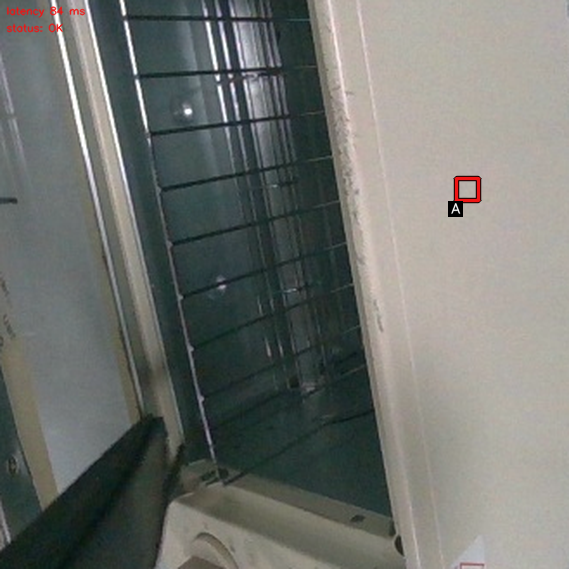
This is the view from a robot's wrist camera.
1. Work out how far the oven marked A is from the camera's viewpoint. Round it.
roughly 0.26 m
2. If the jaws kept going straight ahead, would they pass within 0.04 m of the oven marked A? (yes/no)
no
